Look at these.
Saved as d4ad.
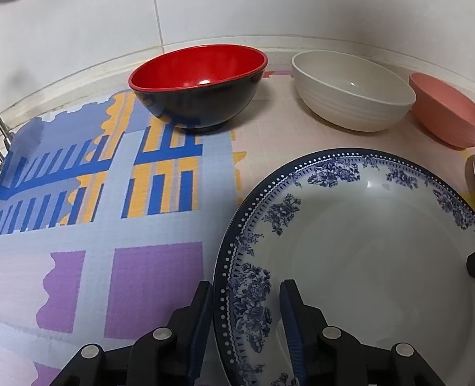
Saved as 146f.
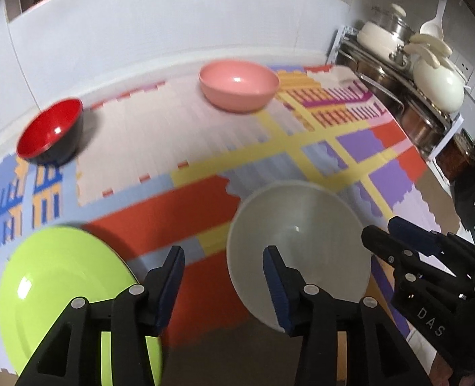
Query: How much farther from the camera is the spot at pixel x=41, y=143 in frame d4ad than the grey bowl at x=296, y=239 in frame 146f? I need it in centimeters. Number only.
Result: 4.7
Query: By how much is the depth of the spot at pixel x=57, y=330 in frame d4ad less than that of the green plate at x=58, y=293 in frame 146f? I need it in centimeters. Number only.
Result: 2.4
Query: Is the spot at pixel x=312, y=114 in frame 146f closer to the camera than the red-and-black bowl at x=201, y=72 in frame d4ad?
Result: no
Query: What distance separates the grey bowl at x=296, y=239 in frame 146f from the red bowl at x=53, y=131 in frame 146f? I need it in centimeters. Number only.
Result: 37.2
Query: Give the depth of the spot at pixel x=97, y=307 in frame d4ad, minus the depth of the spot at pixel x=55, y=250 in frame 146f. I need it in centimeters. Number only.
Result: -2.4
